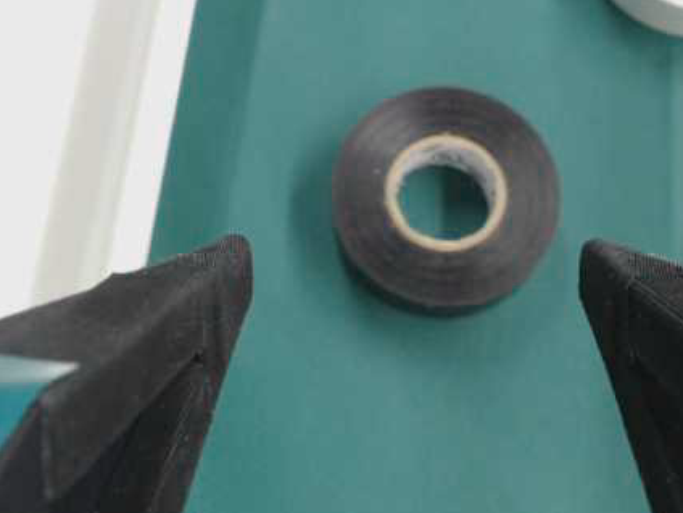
Checking: how far is the spot at x=596, y=420 from my camera right now? In meters, please.

0.308

Depth of the spot at x=303, y=413 from the viewer? In meters, please.

0.308

For this photo, is the spot at x=68, y=460 or the spot at x=469, y=262 closer to the camera?

spot at x=68, y=460

